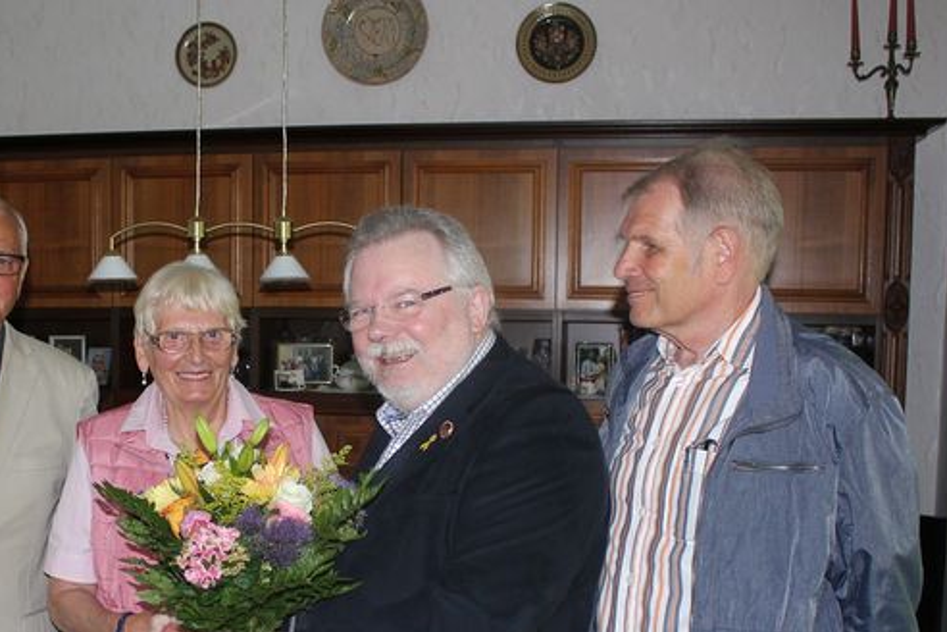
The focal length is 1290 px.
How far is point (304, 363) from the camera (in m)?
5.496
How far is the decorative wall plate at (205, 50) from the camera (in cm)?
588.7
